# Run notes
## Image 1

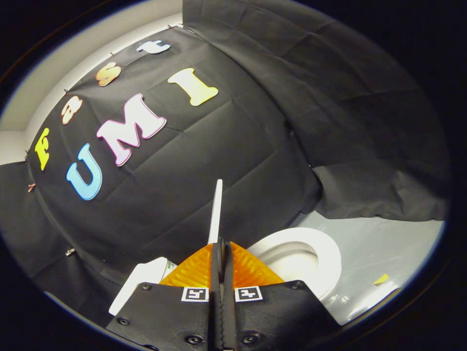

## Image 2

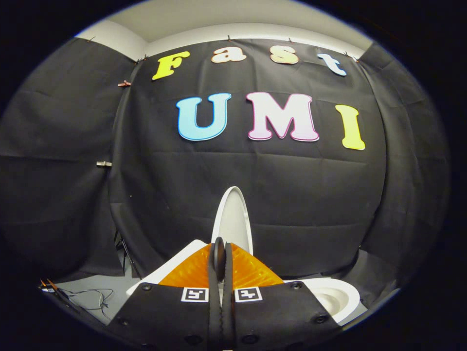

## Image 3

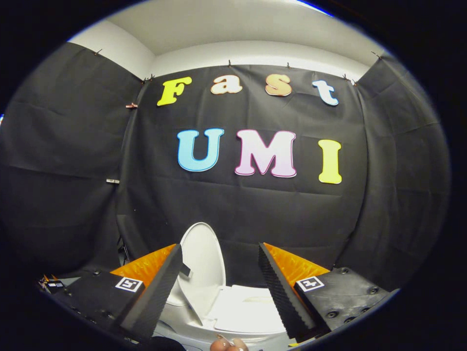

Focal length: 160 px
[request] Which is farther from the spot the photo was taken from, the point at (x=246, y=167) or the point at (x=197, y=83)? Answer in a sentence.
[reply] The point at (x=197, y=83) is further away.
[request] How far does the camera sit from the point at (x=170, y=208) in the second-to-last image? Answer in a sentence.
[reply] I'd say 30.3 inches.
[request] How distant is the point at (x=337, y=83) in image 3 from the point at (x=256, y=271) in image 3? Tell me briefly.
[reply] About 68.6 inches.
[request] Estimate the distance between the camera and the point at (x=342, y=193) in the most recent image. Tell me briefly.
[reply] Somewhere near 30.5 inches.
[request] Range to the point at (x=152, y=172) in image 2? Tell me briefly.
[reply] Depth: 31.4 inches.
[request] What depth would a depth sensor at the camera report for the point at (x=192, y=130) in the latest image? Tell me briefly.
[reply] Estimated at 38.5 inches.
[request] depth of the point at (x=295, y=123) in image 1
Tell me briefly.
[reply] About 29.5 inches from the camera.
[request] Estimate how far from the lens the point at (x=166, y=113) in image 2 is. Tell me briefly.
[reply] Depth: 31.7 inches.
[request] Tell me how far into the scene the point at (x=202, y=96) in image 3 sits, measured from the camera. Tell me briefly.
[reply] Maybe 40.8 inches.
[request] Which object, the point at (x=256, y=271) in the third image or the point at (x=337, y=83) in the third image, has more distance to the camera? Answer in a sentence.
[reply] I think the point at (x=337, y=83) in the third image.
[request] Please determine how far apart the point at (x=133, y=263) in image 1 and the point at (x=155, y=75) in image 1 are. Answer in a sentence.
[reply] I get 49.7 inches.
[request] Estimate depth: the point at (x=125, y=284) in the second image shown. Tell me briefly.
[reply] About 24.6 inches.
